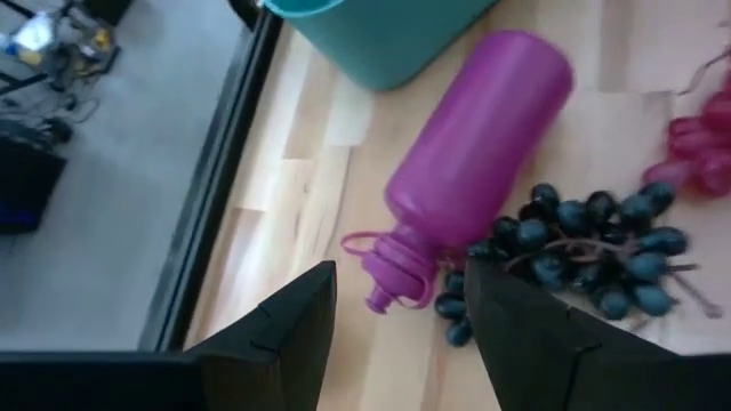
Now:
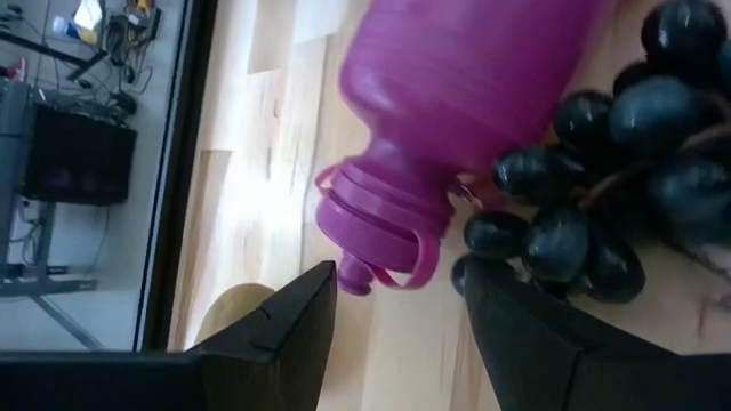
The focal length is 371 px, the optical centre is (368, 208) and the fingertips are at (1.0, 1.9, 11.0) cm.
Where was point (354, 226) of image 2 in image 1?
[388, 270]
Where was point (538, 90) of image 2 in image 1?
[487, 214]
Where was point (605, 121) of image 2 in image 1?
[515, 232]
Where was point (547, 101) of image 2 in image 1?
[490, 217]
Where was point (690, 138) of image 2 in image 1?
[546, 244]
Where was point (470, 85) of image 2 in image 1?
[459, 210]
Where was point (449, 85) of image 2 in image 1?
[447, 205]
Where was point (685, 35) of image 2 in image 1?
[545, 200]
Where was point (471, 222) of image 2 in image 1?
[449, 275]
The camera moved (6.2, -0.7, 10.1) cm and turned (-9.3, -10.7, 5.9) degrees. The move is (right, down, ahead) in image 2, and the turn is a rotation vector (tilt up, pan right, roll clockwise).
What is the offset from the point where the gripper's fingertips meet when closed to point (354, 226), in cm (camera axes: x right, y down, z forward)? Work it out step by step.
In image 1: (388, 270)
Lens distortion: small
Corrected for the turn = (388, 270) rotated by (9.3, 10.7, -5.9) degrees = (462, 204)
Disparity in x = 462 − 354 = 108 px
Pixels from centre = 462 − 368 = 94 px
Depth = (focal length × move right − pixels from centre × move ahead) ÷ disparity = (371 × 6.2 − 94 × 10.1) ÷ 108 = (2300.2 − 949.4) ÷ 108 = 1350.8 ÷ 108 = 12.5 cm
Right of the camera = (x − centre x) × depth ÷ focal length = (354 − 368) × 12.5 ÷ 371 = -0.5 cm
Down from the camera = (y − centre y) × depth ÷ focal length = (226 − 208) × 12.5 ÷ 371 = 0.6 cm
From the fingertips = (right, down, depth) − fingertips = (-0.5, 0.6, 12.5) − (1.0, 1.9, 11.0) = (-1.5, -1.3, 1.5) cm
Would closing now pinch that exact spot? no
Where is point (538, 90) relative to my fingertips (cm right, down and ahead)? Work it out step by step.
In image 1: (487, 214)
Lens distortion: small
Corrected for the turn = (487, 214) rotated by (9.3, 10.7, -5.9) degrees = (568, 134)
Disparity in y = 134 − 90 = 44 px
Pixels from centre = 134 − 208 = -74 px
Depth = (focal length × move down − pixels from centre × move ahead) ÷ disparity = (371 × (-0.7) − (-74) × 10.1) ÷ 44 = (-259.7 − (-747.4)) ÷ 44 = 487.7 ÷ 44 = 11.1 cm
Right of the camera = (x − centre x) × depth ÷ focal length = (538 − 368) × 11.1 ÷ 371 = 5.1 cm
Down from the camera = (y − centre y) × depth ÷ focal length = (90 − 208) × 11.1 ÷ 371 = -3.5 cm
From the fingertips = (right, down, depth) − fingertips = (5.1, -3.5, 11.1) − (1.0, 1.9, 11.0) = (4.1, -5.4, 0.1) cm
Would closing now pinch that exact spot? no
